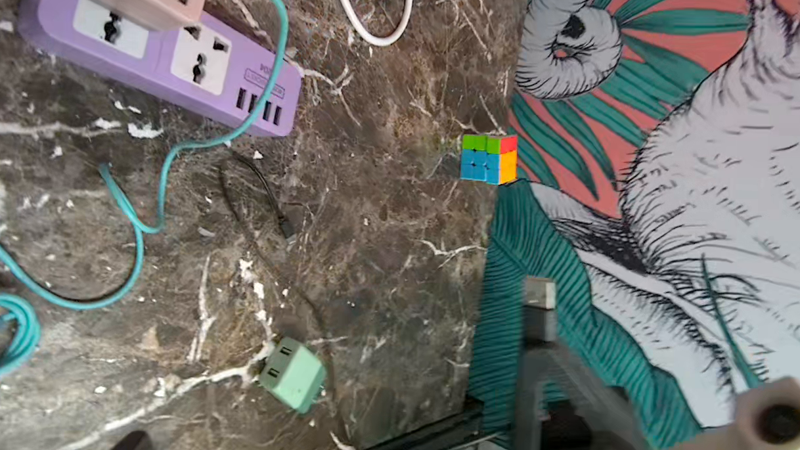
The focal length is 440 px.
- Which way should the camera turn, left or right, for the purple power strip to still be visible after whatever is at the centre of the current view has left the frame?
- Left
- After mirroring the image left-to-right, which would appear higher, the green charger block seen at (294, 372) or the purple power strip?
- The purple power strip
